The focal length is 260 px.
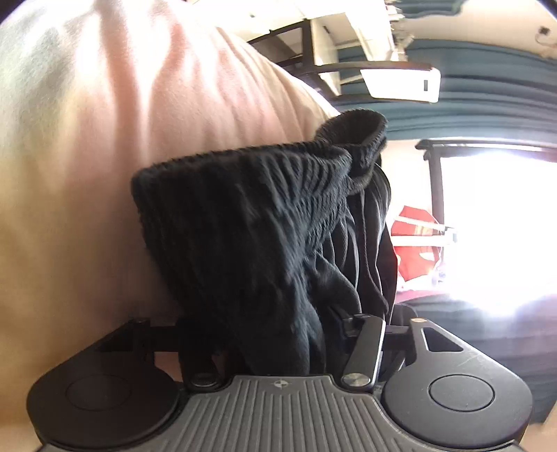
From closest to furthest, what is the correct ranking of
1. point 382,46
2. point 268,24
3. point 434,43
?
point 268,24 < point 382,46 < point 434,43

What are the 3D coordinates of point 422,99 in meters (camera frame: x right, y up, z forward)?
(0.750, 0.753, 1.078)

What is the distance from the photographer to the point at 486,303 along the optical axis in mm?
1255

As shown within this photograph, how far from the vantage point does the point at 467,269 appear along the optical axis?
1555mm

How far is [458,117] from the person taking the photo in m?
1.262

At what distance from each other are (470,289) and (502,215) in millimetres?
657

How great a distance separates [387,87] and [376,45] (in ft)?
0.790

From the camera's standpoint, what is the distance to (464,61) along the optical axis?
3.772 ft

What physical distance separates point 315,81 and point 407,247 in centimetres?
101.1

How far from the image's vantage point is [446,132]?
1.338m

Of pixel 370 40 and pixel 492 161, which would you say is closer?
pixel 370 40

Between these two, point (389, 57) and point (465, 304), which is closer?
point (389, 57)

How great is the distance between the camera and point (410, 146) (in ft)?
4.993

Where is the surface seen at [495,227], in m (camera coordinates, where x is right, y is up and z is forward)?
(1.578, 0.106, 1.419)

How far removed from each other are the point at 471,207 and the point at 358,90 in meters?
1.151

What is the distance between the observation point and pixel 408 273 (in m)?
1.316

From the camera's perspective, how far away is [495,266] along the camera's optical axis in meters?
1.440
